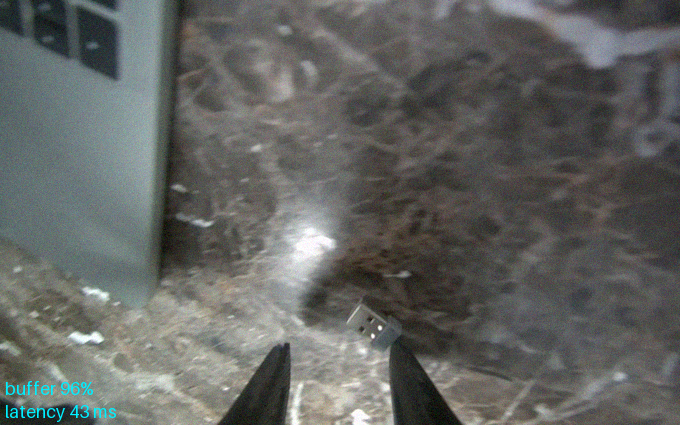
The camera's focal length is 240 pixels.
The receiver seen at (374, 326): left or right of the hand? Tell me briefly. The receiver seen at (374, 326) lies to the gripper's right.
